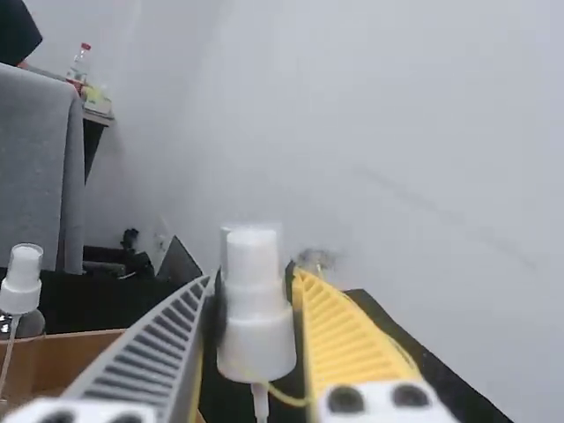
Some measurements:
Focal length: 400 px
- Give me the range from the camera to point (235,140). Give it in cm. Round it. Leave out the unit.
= 132
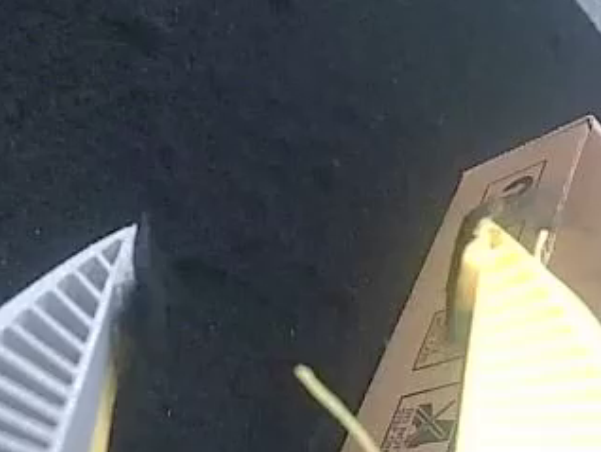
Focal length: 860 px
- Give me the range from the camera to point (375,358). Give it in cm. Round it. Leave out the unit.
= 25
